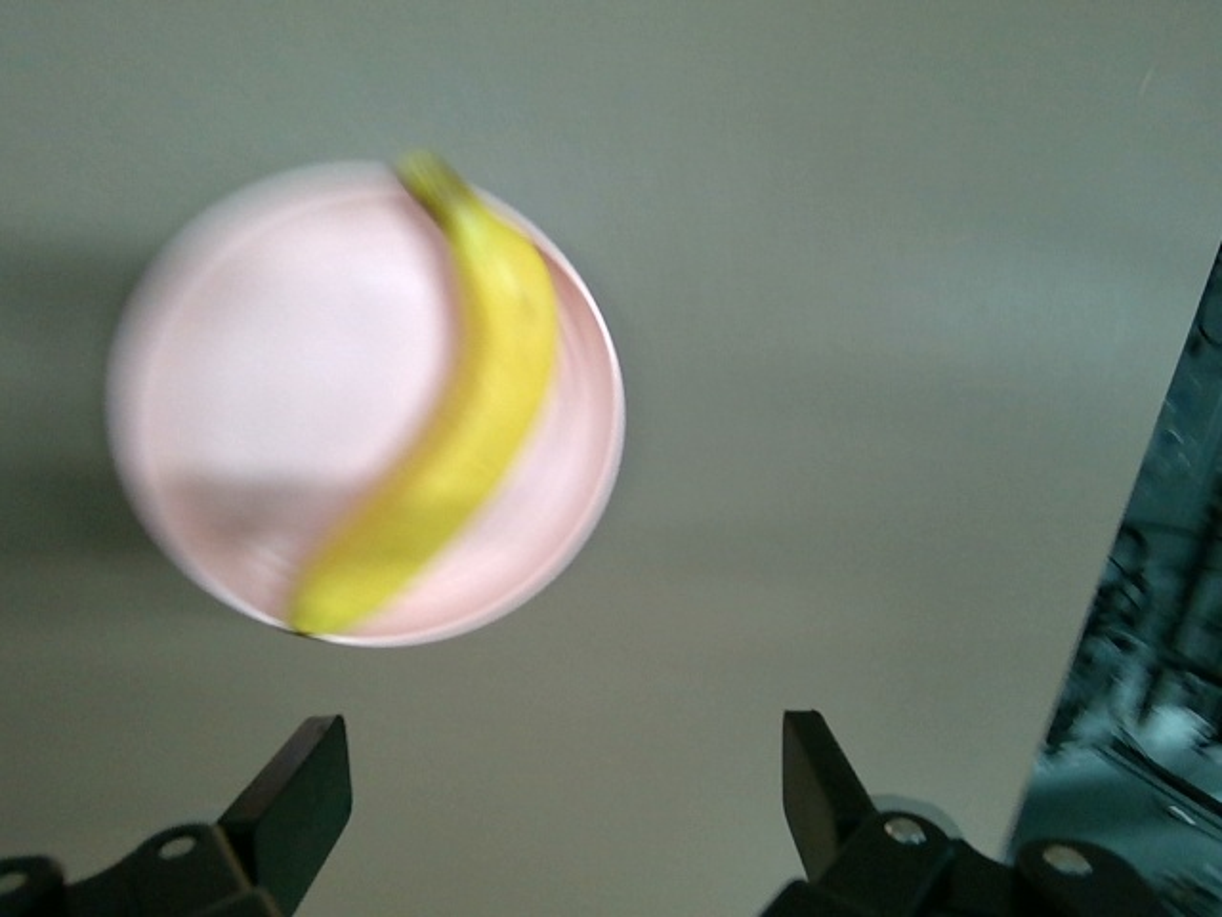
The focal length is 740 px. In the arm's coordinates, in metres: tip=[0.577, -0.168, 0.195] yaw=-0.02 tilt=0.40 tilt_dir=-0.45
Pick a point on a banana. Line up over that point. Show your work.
Banana: pixel (461, 409)
Spot straight below the gripper: (444, 505)
Offset right in the image ~ 0.011 m
Offset up in the image ~ 0.038 m
Image right, in the arm's axes = (cos(yaw), sin(yaw)) = (cos(-0.02), sin(-0.02)) = (1.000, -0.020)
Image up, in the arm's axes = (-sin(yaw), cos(yaw)) = (0.020, 1.000)
Move = offset right * image right + offset up * image up = 0.011 * (1.000, -0.020) + 0.038 * (0.020, 1.000) = (0.012, 0.038) m
Goal = tip + move = (0.577, -0.168) + (0.012, 0.038) = (0.589, -0.130) m
Length of the move = sqrt(0.012**2 + 0.038**2) = 0.040 m
Already lined up (within 0.02 m)? 0.040 >= 0.02, so no
